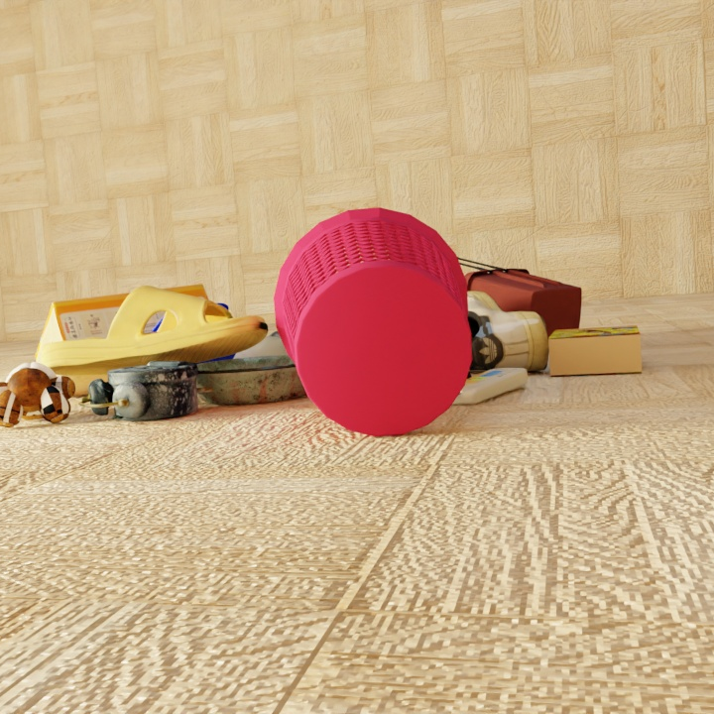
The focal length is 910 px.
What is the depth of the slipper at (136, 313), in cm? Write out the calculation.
Edge pixels: (36, 356), (263, 319)
Actual size across the view ≈ 24.1 cm
Apparent size = √((263 - 36)² + (356 - 319)²) = 230 px
Depth = focal length · actual size / apparent size = 910 · 24.1 / 230 = 95.4 cm
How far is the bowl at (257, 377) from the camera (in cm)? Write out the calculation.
Edge pixels: (197, 383), (299, 377)
Actual size across the view ≈ 10.9 cm
Apparent size = √((299 - 197)² + (383 - 377)²) = 102 px
Depth = focal length · actual size / apparent size = 910 · 10.9 / 102 = 97.2 cm
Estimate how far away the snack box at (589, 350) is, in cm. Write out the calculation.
Edge pixels: (548, 353), (640, 349)
Actual size across the view ≈ 10.0 cm
Apparent size = √((640 - 548)² + (353 - 349)²) = 92 px
Depth = focal length · actual size / apparent size = 910 · 10.0 / 92 = 98.9 cm
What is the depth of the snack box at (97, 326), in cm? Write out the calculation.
Edge pixels: (45, 318), (206, 299)
Actual size across the view ≈ 20.4 cm
Apparent size = √((206 - 45)² + (318 - 299)²) = 162 px
Depth = focal length · actual size / apparent size = 910 · 20.4 / 162 = 114.6 cm
